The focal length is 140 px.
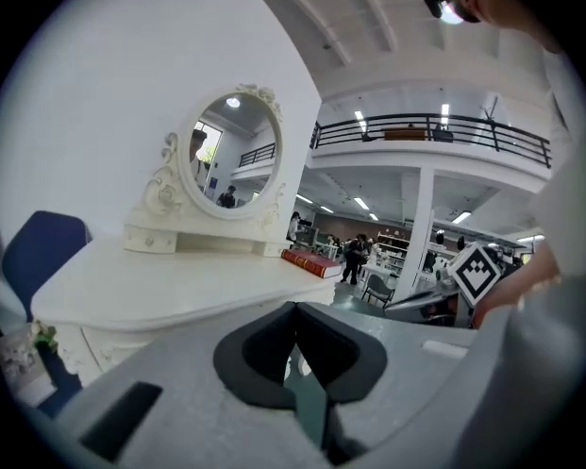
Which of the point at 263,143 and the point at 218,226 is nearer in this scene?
the point at 218,226

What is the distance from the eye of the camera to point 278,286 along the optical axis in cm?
41.3

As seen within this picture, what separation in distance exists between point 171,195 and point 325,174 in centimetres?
378.3

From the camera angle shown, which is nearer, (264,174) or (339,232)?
(264,174)

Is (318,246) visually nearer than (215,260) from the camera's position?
No

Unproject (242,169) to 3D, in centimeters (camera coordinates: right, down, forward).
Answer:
(-25.5, -32.5, 65.0)

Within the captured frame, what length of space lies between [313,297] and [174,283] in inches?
18.32

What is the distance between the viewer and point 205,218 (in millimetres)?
545

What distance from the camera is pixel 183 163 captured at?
0.430m

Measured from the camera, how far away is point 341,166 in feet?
9.251

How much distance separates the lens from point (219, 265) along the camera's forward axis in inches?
17.49

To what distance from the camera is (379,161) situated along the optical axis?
220.0 centimetres

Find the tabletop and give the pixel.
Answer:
[162,286]

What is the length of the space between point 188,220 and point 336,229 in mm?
6372

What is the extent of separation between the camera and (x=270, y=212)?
79.9 cm

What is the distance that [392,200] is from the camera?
159.54 inches

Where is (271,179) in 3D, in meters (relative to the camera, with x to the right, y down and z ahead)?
(-0.123, -0.310, 0.766)

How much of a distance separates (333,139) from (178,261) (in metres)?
4.060
